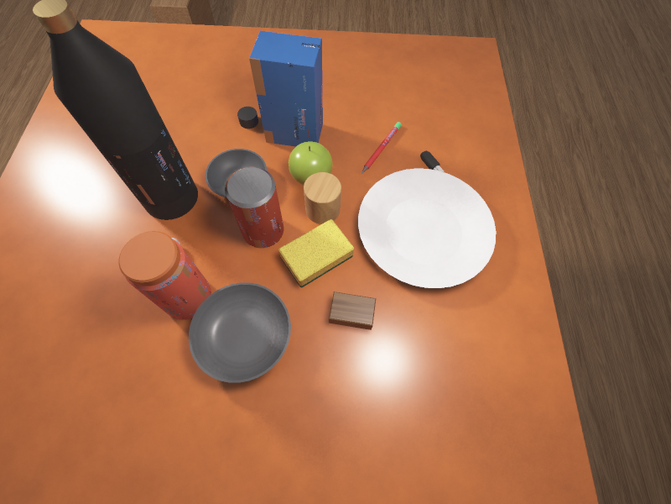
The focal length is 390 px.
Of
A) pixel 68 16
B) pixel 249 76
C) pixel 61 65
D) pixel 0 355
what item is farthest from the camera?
pixel 249 76

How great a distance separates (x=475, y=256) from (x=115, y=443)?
548 mm

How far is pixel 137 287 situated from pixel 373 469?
0.35 meters

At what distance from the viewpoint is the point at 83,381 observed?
1.668 feet

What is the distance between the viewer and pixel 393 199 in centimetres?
63.6

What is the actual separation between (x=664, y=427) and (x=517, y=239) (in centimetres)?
131.3

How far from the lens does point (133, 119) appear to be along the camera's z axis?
0.45 metres

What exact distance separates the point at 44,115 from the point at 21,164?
0.369ft

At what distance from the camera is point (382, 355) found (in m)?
0.53

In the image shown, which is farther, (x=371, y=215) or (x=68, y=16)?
(x=371, y=215)

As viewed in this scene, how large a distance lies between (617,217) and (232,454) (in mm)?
1934

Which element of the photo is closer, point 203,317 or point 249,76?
point 203,317

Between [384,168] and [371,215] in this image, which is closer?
[371,215]

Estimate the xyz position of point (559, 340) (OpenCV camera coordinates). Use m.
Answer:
(0.318, 0.125, 0.546)

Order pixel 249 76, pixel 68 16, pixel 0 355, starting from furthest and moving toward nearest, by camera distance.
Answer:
1. pixel 249 76
2. pixel 0 355
3. pixel 68 16

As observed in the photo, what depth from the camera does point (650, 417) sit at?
137.7 centimetres

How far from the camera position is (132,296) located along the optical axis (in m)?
0.56

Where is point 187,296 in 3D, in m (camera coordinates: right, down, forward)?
(-0.187, 0.056, 0.488)

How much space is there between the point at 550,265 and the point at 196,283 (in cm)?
157.5

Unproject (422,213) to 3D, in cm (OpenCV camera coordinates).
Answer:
(14.2, -6.2, 62.9)

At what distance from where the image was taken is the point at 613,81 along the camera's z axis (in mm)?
2138

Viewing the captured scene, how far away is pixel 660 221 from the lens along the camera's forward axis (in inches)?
68.53

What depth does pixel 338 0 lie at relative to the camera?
2407mm
